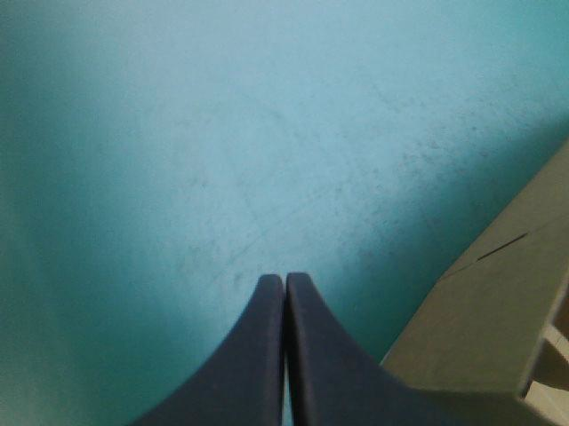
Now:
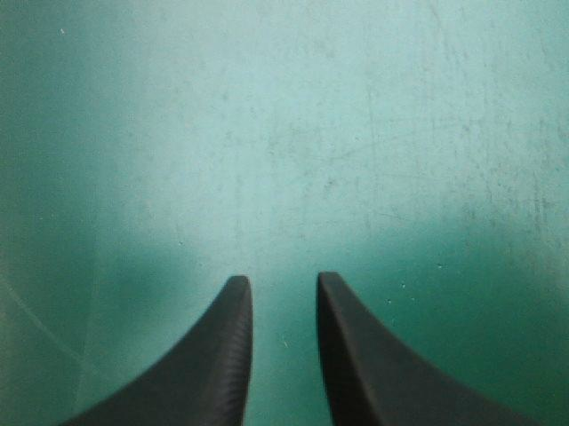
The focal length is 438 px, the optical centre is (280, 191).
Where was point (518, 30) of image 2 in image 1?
[347, 91]
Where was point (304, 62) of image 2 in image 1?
[174, 198]
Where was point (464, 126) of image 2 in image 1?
[326, 186]
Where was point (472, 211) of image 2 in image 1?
[357, 250]
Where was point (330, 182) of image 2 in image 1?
[225, 279]
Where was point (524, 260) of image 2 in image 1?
[420, 271]
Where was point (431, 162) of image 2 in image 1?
[307, 227]
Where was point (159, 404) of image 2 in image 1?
on the gripper
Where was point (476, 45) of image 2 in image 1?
[314, 120]
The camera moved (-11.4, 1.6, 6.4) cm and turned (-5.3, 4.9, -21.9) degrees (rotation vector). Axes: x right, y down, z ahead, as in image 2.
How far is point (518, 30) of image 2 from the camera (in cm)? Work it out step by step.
Match in image 1: (347, 91)
Lens distortion: small
With the camera's turn undone = (347, 91) rotated by (5.3, -4.9, 21.9) degrees = (351, 76)
Shift in x = 351 - 518 = -167 px
Pixels from centre = 351 - 280 = 71 px
Depth = (focal length · move right - pixels from centre · move ahead) / shift = (438 · (-11.4) - 71 · 6.4) / (-167) = (-4993.2 - 454.4) / (-167) = -5447.6 / (-167) = 32.6 cm
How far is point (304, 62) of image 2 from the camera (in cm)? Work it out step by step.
Match in image 1: (174, 198)
Lens distortion: small
With the camera's turn undone = (174, 198) rotated by (5.3, -4.9, 21.9) degrees = (146, 109)
Shift in x = 146 - 304 = -158 px
Pixels from centre = 146 - 280 = -134 px
Depth = (focal length · move right - pixels from centre · move ahead) / shift = (438 · (-11.4) - (-134) · 6.4) / (-158) = (-4993.2 - (-857.6)) / (-158) = -4135.6 / (-158) = 26.2 cm
